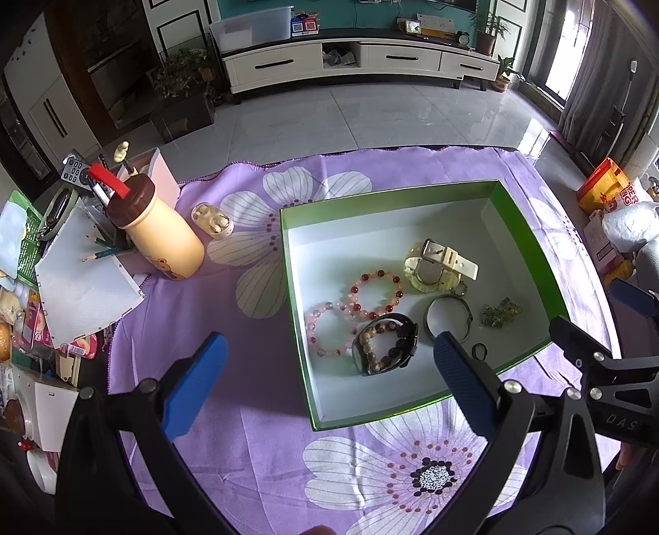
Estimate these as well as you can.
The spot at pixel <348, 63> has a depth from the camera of 129 centimeters.
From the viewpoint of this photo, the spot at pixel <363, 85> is 142 centimeters away.
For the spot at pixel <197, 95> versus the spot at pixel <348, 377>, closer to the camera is the spot at pixel <348, 377>.
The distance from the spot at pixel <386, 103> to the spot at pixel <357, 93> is 21 centimeters.
